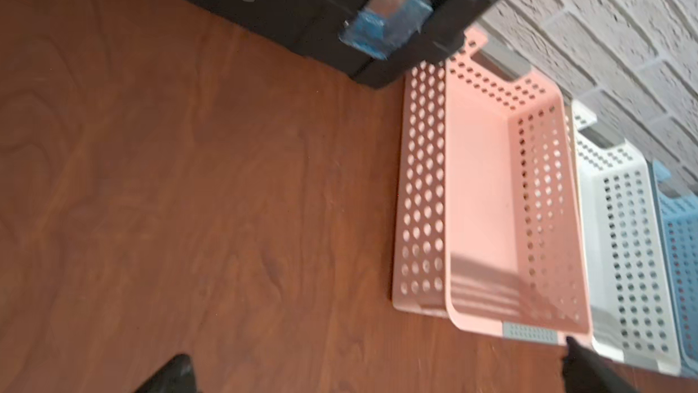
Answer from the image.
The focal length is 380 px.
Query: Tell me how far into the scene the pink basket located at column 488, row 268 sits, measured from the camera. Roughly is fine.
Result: Around 44 centimeters
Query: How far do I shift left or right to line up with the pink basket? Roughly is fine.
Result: 12 centimeters right
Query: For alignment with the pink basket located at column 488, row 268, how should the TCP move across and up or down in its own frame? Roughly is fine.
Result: 12 centimeters right, 23 centimeters down
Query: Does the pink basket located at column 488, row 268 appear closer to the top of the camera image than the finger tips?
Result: Yes
